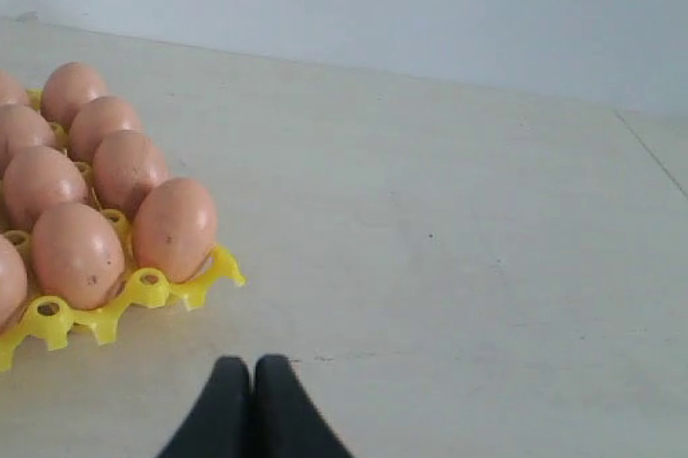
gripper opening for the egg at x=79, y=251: 4.0 centimetres.
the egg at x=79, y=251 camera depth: 29.1 centimetres.
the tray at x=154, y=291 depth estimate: 30.4 centimetres.
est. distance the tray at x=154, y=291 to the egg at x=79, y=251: 3.9 centimetres.
